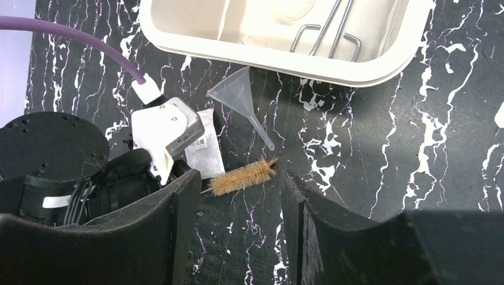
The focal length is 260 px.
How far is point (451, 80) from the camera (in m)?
0.257
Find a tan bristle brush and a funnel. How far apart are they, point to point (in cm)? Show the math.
Tan bristle brush: at (256, 173), depth ≈ 33.0 cm
Funnel: at (232, 92), depth ≈ 34.6 cm
Offset across the image ≈ 11.2 cm
Depth offset = 34.6 − 33.0 = 1.6 cm
Straight-line distance = √(offset across the image² + depth offset²) = √(11.2² + 1.6²) = 11.3 cm
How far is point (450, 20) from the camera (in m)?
0.256
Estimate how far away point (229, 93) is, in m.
0.347
